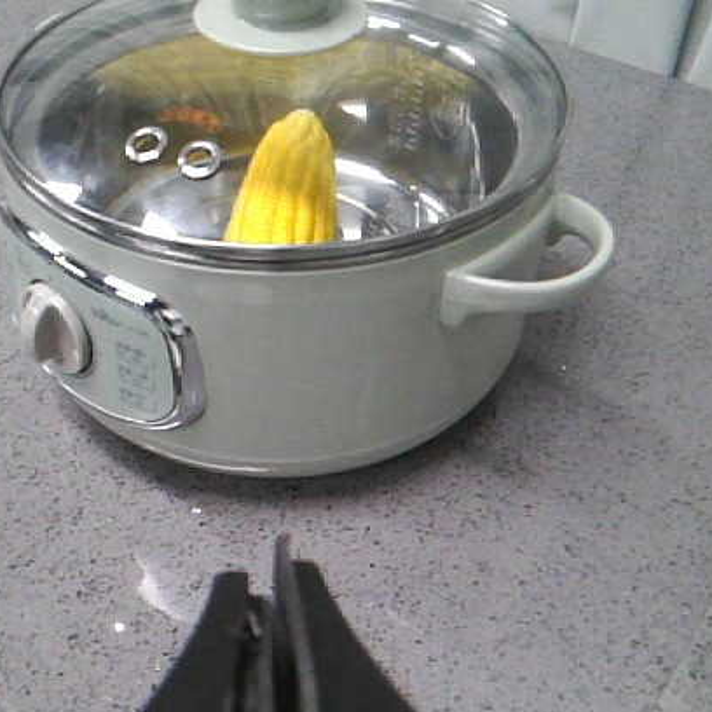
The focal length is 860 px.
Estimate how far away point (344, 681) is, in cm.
8.3
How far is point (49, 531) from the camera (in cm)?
37.8
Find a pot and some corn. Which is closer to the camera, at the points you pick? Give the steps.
Pot: pixel (241, 358), depth ≈ 31.4 cm
Corn: pixel (287, 192), depth ≈ 39.0 cm
Comparison: 31.4 < 39.0
Closer: pot
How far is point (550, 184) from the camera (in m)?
0.329
